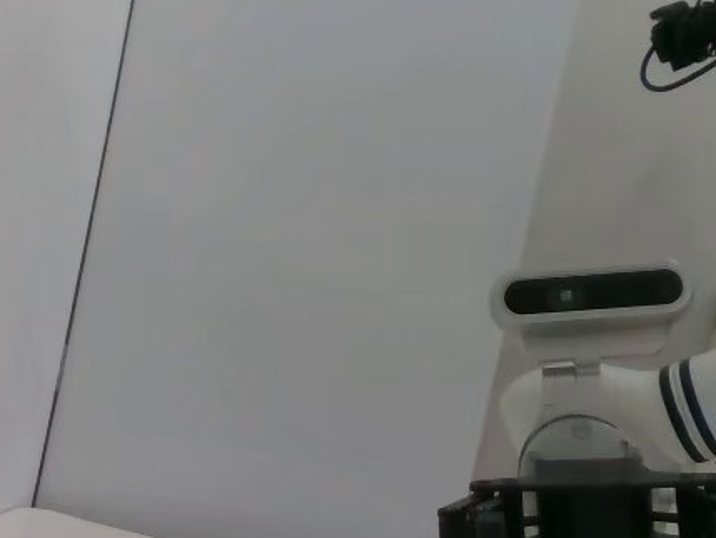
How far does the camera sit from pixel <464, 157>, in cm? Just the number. 89.8
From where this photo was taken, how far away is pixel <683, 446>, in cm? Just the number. 56.7
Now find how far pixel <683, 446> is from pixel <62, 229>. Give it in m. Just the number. 0.524
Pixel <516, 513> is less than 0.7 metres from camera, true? Yep.
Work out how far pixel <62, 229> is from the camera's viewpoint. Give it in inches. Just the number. 33.2
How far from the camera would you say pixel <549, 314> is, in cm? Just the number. 56.8
